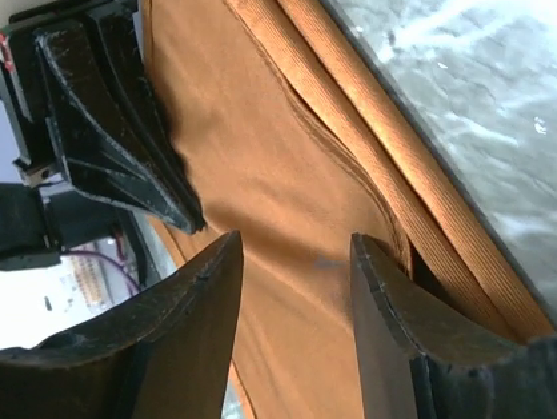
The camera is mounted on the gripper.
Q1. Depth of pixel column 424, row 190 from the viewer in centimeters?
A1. 11.5 centimeters.

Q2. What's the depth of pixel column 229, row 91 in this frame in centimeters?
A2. 20.5 centimeters.

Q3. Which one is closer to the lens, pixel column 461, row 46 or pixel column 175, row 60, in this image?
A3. Pixel column 461, row 46.

